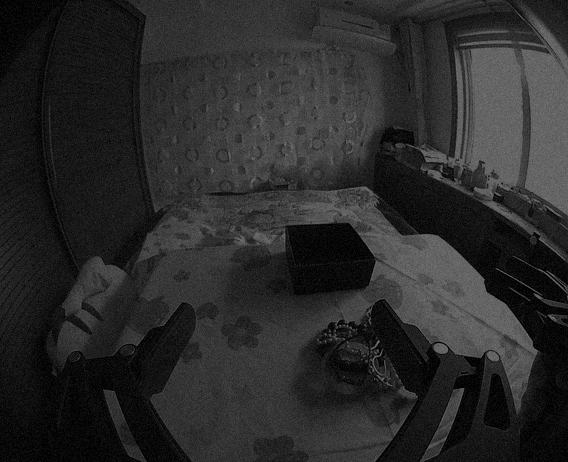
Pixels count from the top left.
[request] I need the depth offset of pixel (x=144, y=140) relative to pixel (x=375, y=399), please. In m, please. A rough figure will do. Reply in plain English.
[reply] Looks like 1.5 m.
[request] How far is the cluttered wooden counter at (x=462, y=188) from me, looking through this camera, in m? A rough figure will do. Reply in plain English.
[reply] The cluttered wooden counter at (x=462, y=188) sits about 1.1 m away.
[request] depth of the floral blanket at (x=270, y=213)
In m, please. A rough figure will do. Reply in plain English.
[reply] The camera is 1.3 m from the floral blanket at (x=270, y=213).
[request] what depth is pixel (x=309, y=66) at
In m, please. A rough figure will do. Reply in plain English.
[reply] It's roughly 1.6 m from the lens.
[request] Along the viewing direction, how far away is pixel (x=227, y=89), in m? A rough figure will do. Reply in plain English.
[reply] 1.6 m or so.
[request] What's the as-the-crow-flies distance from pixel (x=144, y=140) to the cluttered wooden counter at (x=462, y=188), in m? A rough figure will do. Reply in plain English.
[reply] I get 2.8 m.
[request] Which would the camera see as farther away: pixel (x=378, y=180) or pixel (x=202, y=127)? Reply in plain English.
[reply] Looks like pixel (x=378, y=180).
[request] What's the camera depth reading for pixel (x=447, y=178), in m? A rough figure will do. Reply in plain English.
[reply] The depth is 1.4 m.
